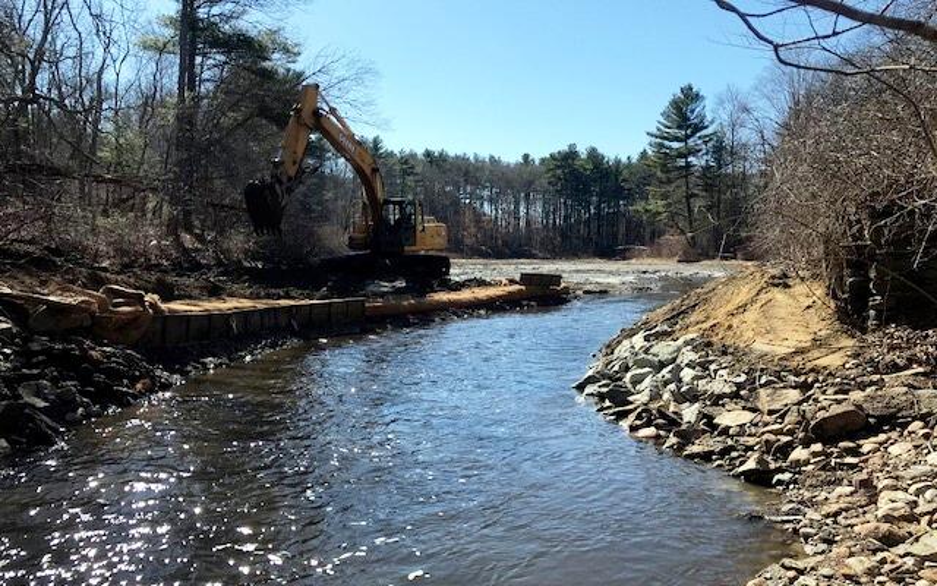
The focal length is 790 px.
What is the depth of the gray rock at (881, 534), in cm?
493.8
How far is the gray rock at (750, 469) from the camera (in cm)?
689.5
